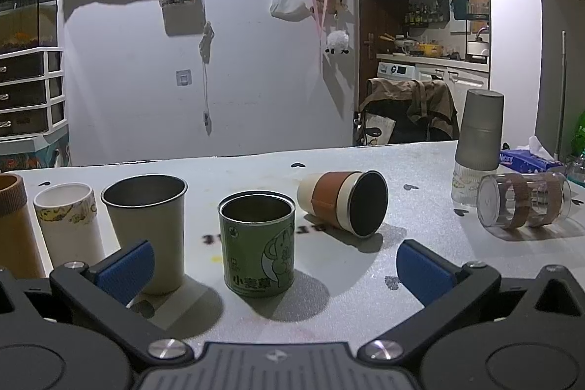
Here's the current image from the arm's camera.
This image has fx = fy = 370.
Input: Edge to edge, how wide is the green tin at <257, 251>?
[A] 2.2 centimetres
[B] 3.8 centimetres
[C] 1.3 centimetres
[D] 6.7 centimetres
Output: D
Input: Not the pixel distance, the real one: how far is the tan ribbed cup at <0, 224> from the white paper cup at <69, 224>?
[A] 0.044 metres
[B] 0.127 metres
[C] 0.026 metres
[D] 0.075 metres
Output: D
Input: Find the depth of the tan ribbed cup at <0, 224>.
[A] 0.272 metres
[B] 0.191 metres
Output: A
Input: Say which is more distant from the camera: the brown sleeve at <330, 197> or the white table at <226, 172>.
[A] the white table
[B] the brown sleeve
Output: A
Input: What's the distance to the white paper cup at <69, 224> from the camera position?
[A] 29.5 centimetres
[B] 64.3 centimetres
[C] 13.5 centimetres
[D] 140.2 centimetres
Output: A
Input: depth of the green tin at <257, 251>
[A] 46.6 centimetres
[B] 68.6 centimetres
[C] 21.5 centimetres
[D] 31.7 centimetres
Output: D
